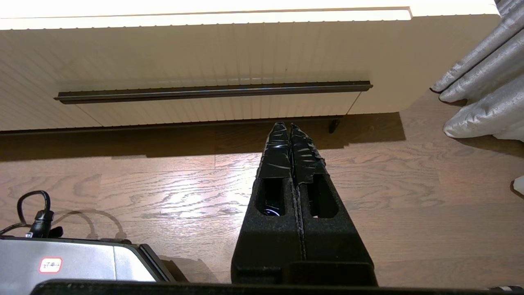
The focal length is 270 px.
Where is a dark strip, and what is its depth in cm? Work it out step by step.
Location: (75, 97)
Edges: (54, 98), (372, 85)
Apparent span = sqrt((372 - 54)^2 + (98 - 85)^2) = 318 px
Actual span: about 58.7 cm
Depth = focal length * actual span / apparent span = 270 * 58.7 / 318 = 49.8 cm
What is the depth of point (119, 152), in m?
0.736
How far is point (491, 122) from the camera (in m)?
0.653
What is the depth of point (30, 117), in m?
0.571
